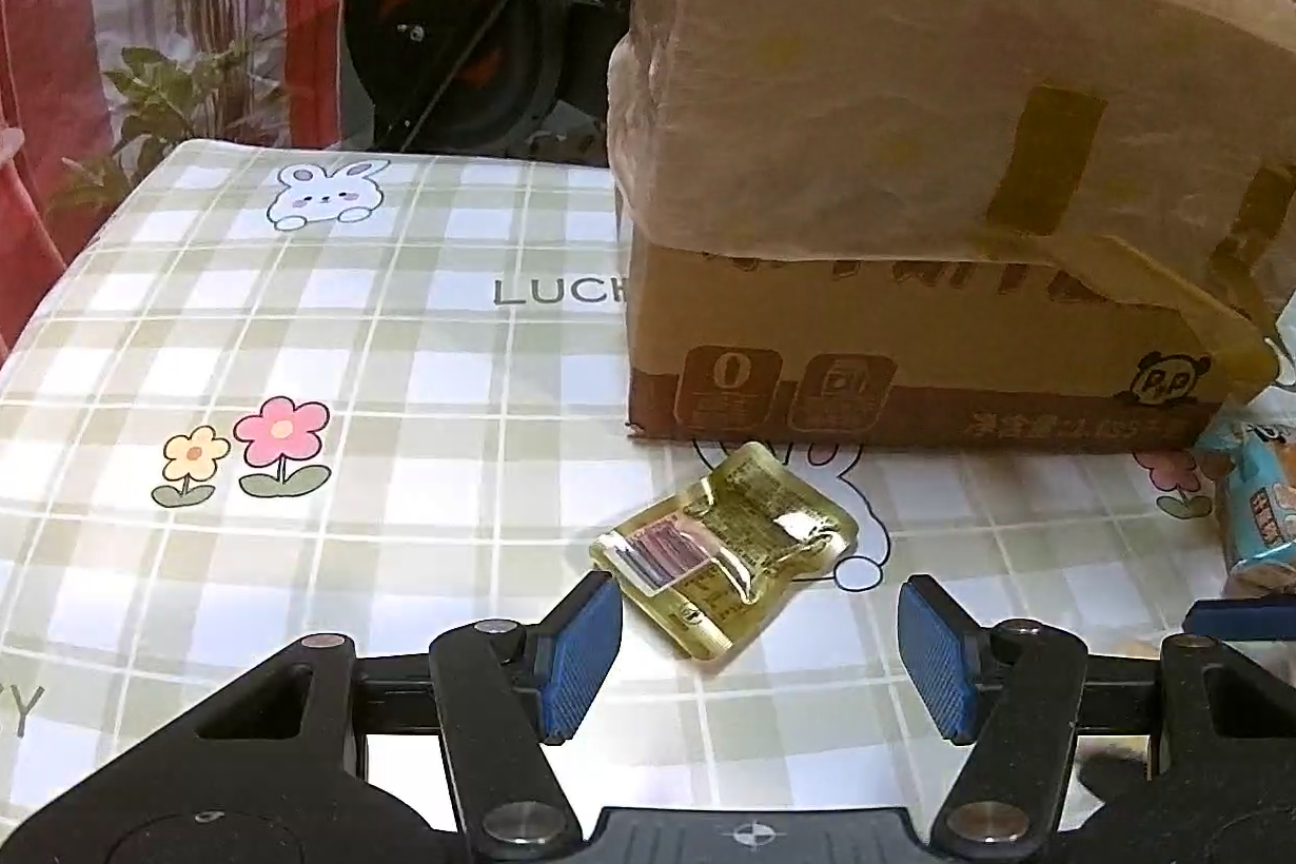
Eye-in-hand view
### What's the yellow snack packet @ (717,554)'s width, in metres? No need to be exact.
~0.05 m

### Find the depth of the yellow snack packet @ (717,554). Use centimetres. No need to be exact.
~25 cm

